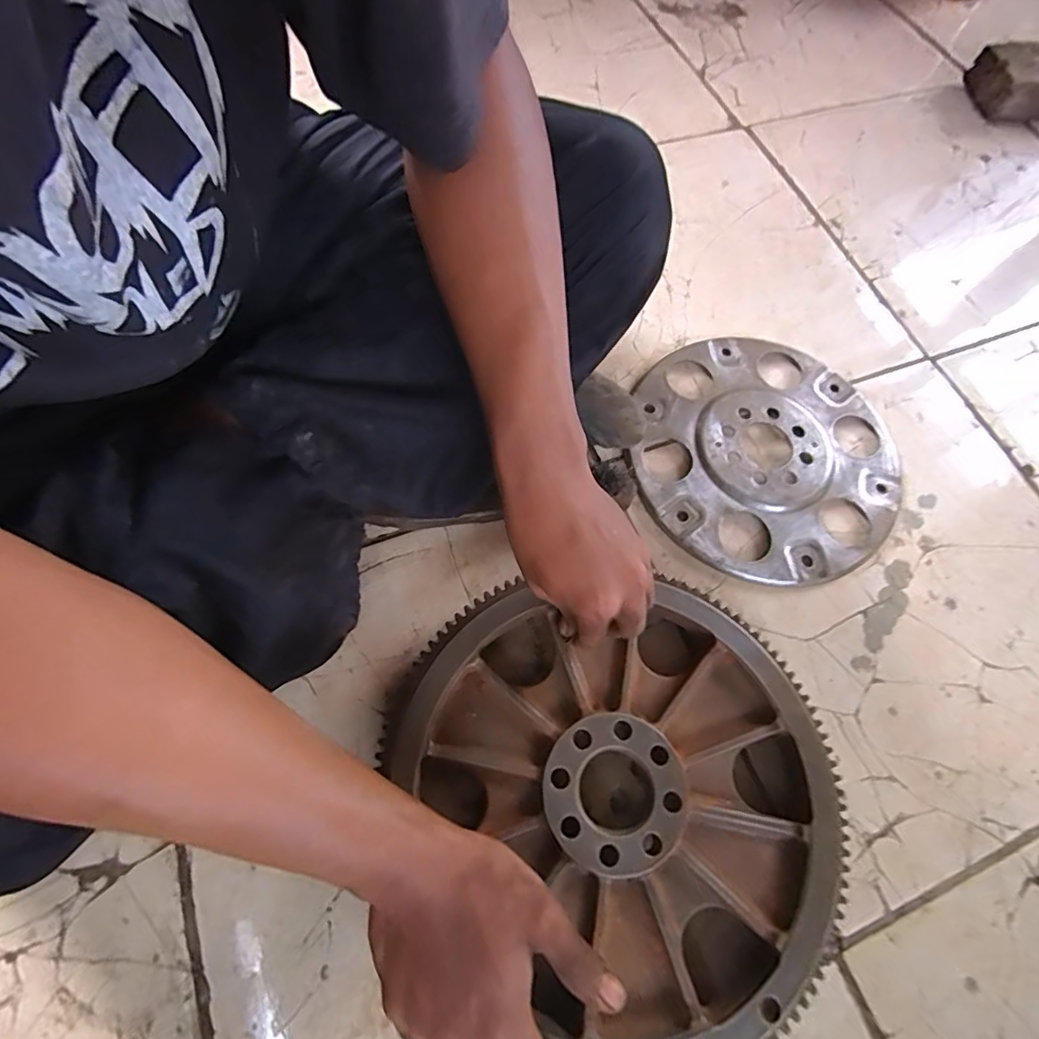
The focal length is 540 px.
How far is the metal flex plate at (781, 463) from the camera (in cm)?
52.9
